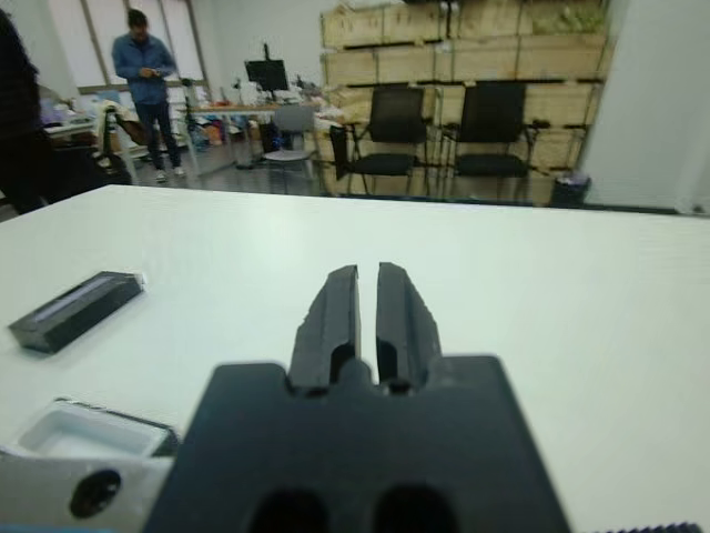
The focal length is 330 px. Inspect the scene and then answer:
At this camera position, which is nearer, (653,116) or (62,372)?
(62,372)

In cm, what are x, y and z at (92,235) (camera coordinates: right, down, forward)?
(-46.9, -8.4, 56.0)

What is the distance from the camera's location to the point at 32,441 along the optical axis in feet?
0.699

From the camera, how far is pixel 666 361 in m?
0.271

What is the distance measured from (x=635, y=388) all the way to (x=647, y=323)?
98 mm

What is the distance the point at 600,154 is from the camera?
7.422 ft

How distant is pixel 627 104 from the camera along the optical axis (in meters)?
2.103

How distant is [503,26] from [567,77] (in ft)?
2.028

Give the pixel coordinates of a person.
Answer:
(148, 84)

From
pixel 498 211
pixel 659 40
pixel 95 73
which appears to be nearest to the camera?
pixel 498 211

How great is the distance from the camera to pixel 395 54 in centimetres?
272.7

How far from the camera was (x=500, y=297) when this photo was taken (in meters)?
0.361

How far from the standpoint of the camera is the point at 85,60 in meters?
3.698

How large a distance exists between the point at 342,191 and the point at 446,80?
3.816 feet

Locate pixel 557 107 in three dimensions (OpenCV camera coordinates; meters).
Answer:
(1.338, -1.244, 2.289)

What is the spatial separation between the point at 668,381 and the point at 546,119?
2.651 meters

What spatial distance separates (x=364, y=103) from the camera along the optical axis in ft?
9.444

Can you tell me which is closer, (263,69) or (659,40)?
(659,40)
